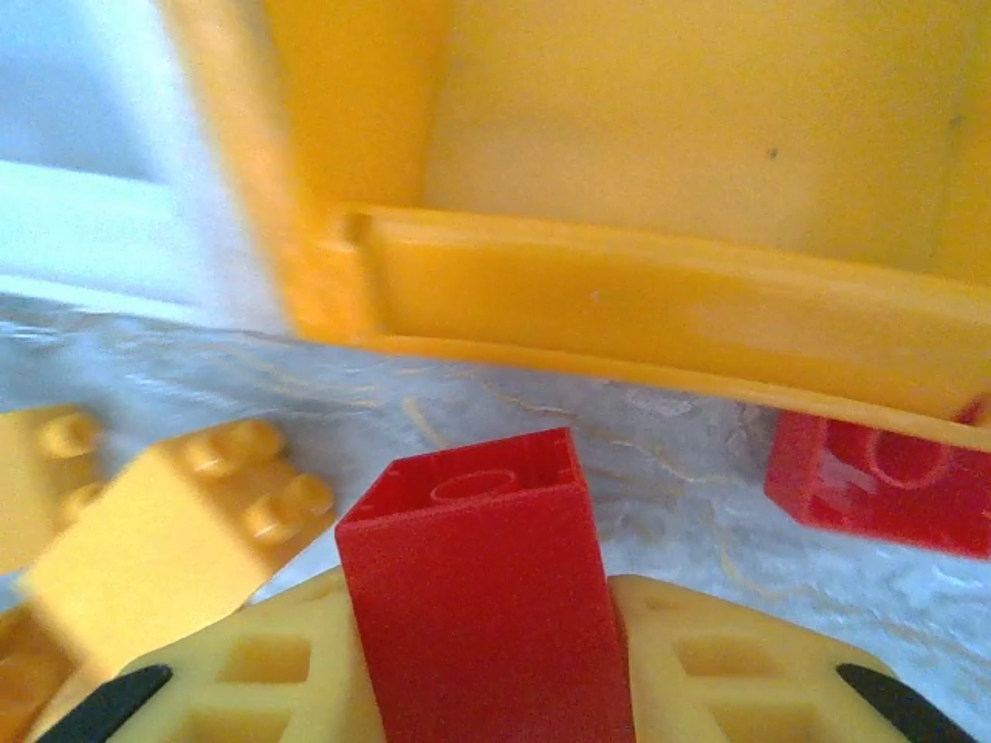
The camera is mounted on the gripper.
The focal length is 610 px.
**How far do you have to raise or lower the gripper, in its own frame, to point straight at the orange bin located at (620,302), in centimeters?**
up 4.5 centimeters

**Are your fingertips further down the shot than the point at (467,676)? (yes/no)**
no

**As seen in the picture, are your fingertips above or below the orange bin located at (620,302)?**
below

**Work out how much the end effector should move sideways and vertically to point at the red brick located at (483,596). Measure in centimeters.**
left 0.3 centimeters, up 1.9 centimeters

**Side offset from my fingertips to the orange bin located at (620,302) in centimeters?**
right 1.6 centimeters

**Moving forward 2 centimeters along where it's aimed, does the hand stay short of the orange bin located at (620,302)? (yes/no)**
no

